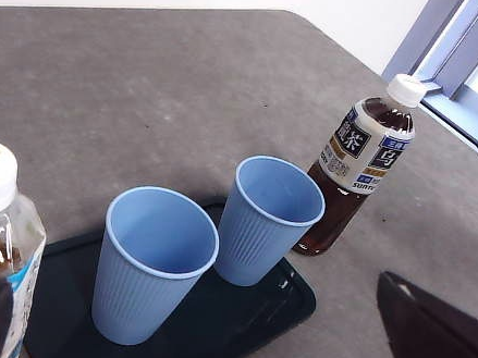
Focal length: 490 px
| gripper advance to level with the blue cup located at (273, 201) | 33.0 centimeters |
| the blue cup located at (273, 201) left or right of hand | right |
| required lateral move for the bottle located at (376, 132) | right |
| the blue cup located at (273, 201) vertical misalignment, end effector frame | 12.4 centimeters down |
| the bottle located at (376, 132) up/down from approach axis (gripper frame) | 5.0 centimeters down |
